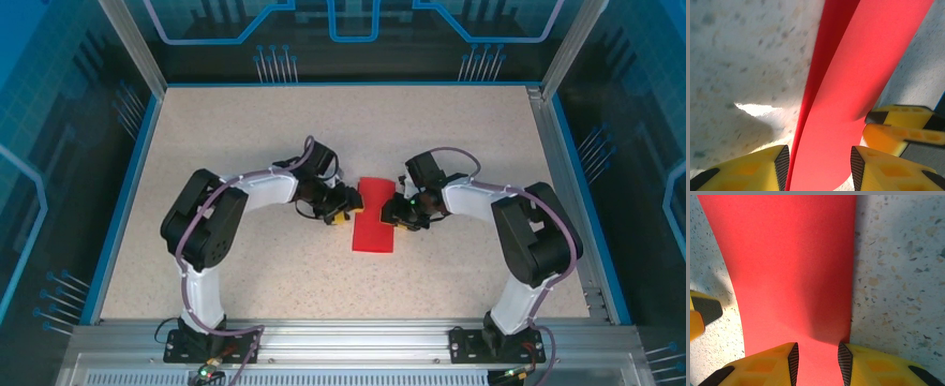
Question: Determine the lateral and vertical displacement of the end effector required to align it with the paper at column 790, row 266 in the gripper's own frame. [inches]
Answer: 0.7 in to the left / 1.8 in up

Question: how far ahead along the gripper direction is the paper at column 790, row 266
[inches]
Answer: 0.8 in

